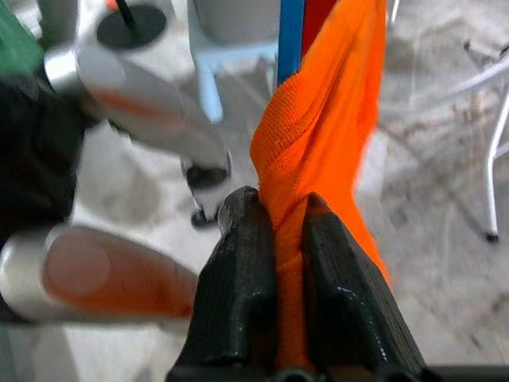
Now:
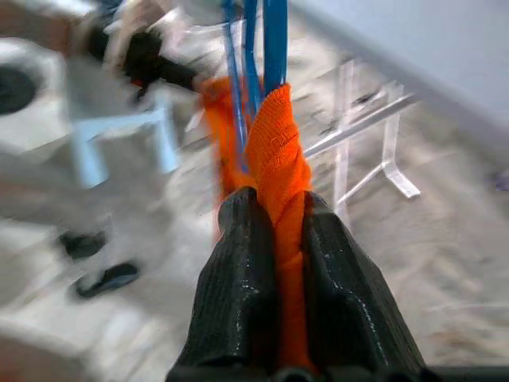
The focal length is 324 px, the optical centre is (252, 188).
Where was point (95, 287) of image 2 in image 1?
[211, 220]
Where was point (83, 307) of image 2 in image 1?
[199, 236]
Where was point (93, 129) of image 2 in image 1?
[215, 60]
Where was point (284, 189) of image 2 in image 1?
moved
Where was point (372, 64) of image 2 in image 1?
out of view
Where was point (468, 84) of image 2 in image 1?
out of view
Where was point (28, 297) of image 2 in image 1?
[157, 219]
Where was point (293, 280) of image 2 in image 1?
on the gripper
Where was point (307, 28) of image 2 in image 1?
out of view
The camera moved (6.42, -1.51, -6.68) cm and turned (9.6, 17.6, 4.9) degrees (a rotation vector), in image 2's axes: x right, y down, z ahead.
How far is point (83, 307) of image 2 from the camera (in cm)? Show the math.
Match in image 1: (199, 236)
Lens distortion: small
Corrected for the turn = (199, 236) rotated by (-9.6, -17.6, -4.9) degrees = (90, 312)
Shift in x = 90 - 83 = 7 px, too small to triangulate
Depth: about 89.4 cm
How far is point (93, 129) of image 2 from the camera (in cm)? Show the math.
Match in image 1: (215, 60)
Lens distortion: small
Corrected for the turn = (215, 60) rotated by (-9.6, -17.6, -4.9) degrees = (102, 119)
Shift in y = 119 - 129 = -10 px
Pixels from centre = 119 - 188 = -69 px
Depth = (focal length * move down - pixels from centre * move ahead) / shift = (324 * (-1.51) - (-69) * (-6.68)) / (-10) = (-489.24 - 460.92) / (-10) = -950.16 / (-10) = 95.0 cm
